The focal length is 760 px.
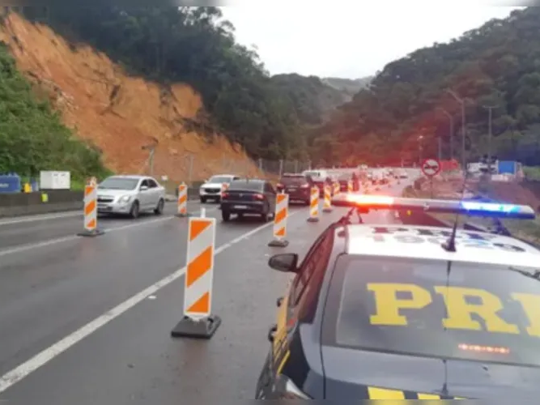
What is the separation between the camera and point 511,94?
6992 centimetres

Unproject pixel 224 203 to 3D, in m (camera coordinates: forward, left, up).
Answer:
(26.04, 1.56, -0.04)

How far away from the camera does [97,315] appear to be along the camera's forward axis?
8690 mm

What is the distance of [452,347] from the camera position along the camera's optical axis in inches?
131

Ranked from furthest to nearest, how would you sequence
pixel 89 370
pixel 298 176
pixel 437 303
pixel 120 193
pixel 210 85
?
pixel 210 85 > pixel 298 176 > pixel 120 193 > pixel 89 370 > pixel 437 303

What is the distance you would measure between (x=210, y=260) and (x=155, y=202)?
20.2 meters

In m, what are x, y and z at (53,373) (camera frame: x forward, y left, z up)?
(6.12, 1.76, -1.39)

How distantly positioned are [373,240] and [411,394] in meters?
1.49

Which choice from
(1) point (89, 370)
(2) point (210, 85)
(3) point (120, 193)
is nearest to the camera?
(1) point (89, 370)

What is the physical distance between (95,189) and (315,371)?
16098 millimetres

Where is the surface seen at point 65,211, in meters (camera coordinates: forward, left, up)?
(28.38, 7.69, -0.35)

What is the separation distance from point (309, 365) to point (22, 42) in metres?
55.6

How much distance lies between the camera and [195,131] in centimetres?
6718

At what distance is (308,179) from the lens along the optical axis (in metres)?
41.4

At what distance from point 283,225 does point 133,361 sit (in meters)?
11.7

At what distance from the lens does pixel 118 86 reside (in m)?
63.0

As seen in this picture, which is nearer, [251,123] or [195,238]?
[195,238]

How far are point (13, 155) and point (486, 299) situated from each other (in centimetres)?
3685

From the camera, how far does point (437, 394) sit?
9.41 ft

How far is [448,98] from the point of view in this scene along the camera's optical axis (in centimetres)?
7835

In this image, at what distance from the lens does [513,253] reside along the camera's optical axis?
4074mm

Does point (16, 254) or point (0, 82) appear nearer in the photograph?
point (16, 254)

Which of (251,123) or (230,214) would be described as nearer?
(230,214)
